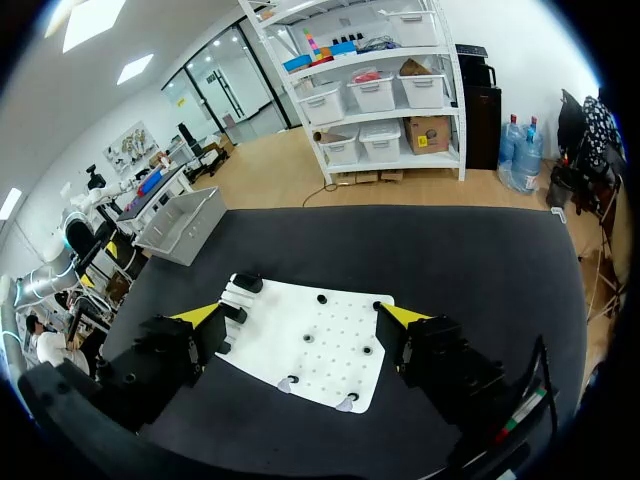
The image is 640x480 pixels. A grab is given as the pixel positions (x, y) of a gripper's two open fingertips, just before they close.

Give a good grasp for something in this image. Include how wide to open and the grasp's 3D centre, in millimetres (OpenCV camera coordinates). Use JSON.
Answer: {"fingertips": [[289, 396], [294, 370]], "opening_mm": 37, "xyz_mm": [-20, 188, 215]}

